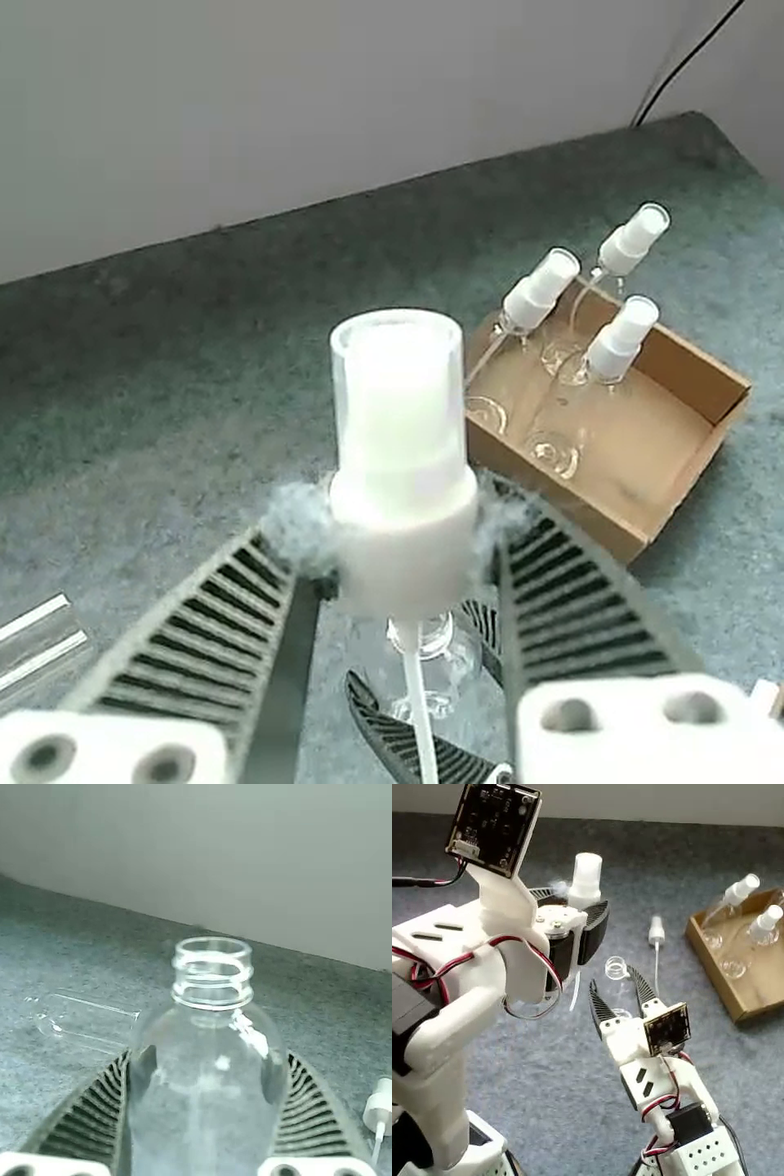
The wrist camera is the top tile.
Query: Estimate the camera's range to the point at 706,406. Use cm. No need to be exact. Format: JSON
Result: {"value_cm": 51}
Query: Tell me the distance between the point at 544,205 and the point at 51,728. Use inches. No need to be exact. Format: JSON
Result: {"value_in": 24}
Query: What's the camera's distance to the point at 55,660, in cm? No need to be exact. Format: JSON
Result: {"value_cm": 37}
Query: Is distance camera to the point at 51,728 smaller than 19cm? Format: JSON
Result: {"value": true}
